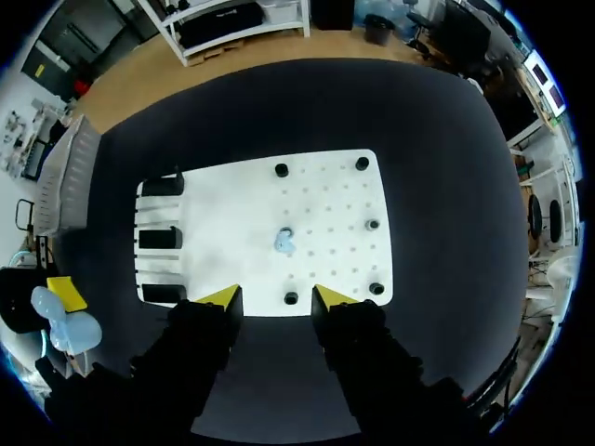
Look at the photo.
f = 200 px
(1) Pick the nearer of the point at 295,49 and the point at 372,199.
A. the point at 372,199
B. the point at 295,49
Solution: A. the point at 372,199
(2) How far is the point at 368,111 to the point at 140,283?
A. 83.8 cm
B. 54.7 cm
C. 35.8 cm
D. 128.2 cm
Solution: C. 35.8 cm
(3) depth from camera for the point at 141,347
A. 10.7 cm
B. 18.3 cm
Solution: B. 18.3 cm
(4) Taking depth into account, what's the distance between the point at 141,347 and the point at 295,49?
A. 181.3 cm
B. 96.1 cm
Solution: A. 181.3 cm
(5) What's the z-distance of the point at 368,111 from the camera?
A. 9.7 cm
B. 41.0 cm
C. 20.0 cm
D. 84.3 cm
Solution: C. 20.0 cm
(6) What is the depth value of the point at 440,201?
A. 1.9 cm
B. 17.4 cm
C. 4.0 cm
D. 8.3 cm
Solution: B. 17.4 cm
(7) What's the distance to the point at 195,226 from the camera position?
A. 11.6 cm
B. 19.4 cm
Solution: B. 19.4 cm
